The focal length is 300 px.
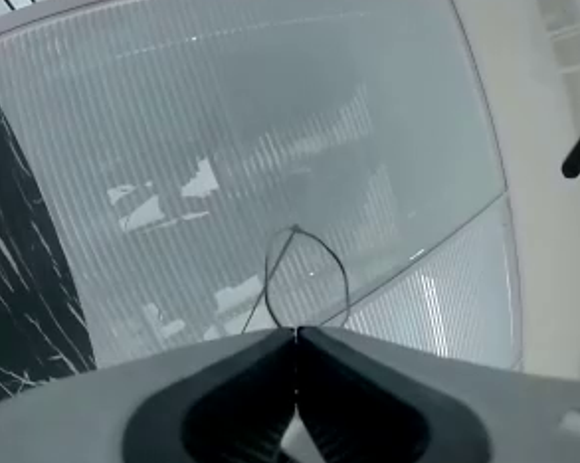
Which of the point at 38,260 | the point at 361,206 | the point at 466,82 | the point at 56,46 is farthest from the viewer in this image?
the point at 466,82

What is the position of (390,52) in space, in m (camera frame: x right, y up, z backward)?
(0.376, 0.655, -0.942)

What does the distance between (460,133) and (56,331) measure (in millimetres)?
1444

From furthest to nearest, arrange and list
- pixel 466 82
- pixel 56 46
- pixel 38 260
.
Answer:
1. pixel 466 82
2. pixel 56 46
3. pixel 38 260

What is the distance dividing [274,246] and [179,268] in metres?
0.26

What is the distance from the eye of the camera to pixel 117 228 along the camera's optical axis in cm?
67.5

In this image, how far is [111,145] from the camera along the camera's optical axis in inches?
25.52

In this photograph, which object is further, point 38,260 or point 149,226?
point 149,226

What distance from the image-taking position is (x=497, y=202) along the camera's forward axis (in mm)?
1270

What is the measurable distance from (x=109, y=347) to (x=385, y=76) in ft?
3.92

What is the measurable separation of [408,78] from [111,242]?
3.673 feet

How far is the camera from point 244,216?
796 mm

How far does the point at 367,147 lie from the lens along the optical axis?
36.69 inches

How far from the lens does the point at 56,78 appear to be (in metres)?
0.57

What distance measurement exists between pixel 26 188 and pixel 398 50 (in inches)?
48.20

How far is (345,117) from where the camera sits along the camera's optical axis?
88.9cm

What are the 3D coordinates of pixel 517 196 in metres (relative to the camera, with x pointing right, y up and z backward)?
(1.182, 0.147, -1.316)

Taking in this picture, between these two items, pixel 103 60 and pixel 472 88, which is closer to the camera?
pixel 103 60

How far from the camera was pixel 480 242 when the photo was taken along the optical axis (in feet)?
4.03

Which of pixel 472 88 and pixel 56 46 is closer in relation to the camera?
pixel 56 46

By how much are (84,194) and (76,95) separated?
9.80 inches

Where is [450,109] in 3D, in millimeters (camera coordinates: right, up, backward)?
(676, 496, -1085)

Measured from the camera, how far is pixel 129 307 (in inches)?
27.64
